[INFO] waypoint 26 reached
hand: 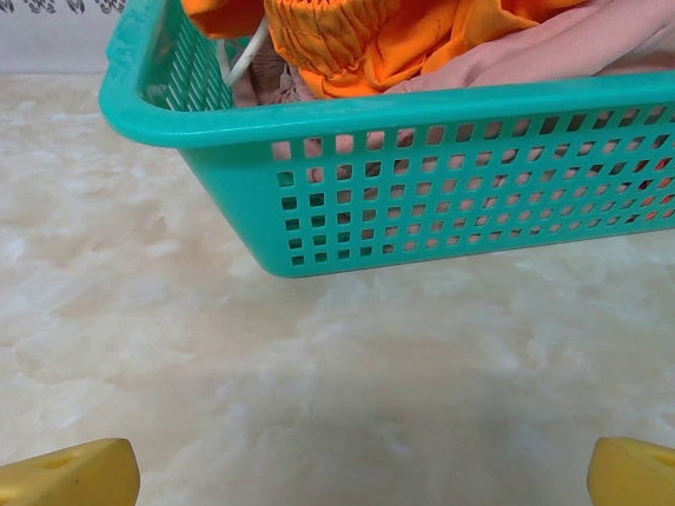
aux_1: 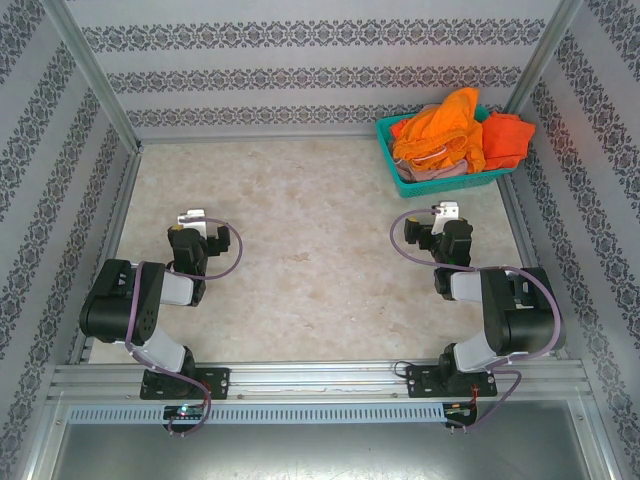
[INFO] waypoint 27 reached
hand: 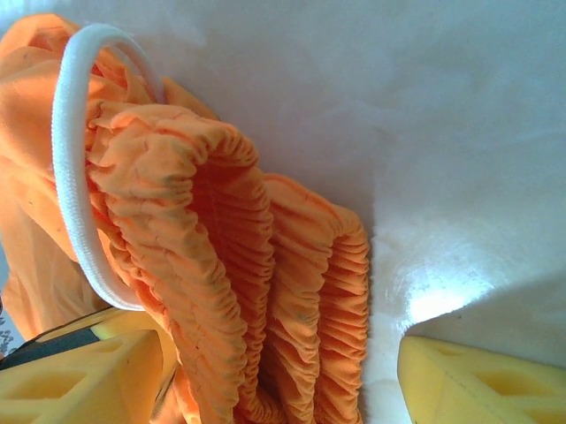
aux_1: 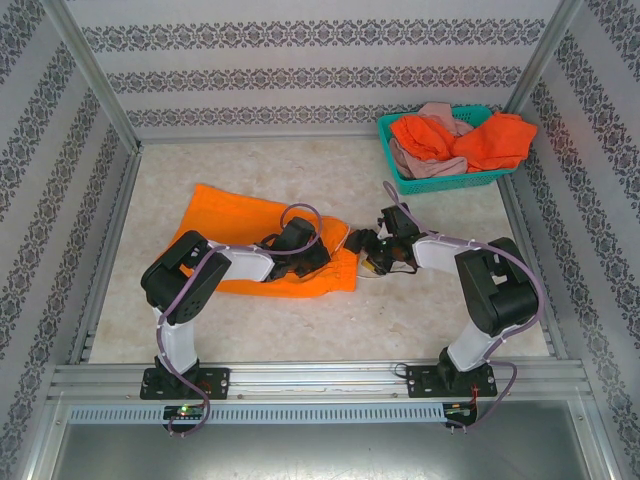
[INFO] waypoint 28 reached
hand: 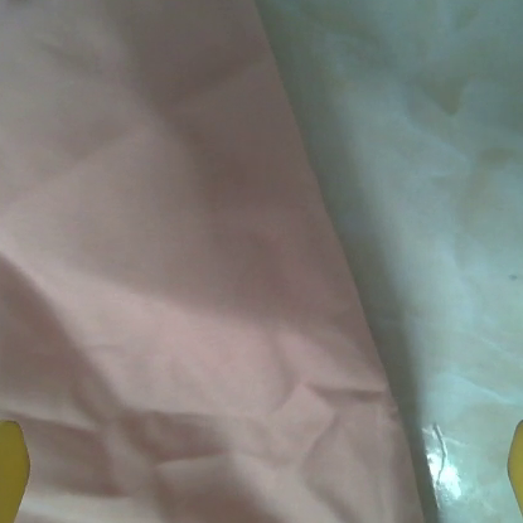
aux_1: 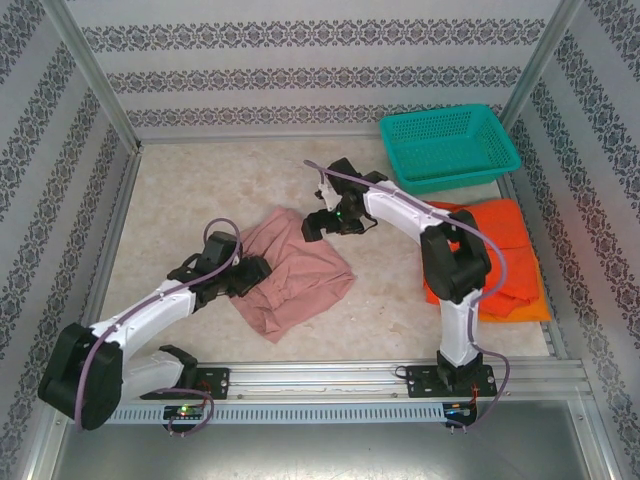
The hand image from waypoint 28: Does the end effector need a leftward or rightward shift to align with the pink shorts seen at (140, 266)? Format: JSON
{"estimate": "left"}
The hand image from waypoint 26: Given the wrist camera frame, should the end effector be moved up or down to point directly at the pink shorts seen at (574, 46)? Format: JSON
{"estimate": "up"}
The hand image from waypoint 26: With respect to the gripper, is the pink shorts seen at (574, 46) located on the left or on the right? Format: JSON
{"estimate": "right"}
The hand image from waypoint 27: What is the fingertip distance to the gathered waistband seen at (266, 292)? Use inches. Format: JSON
{"estimate_in": 0.9}
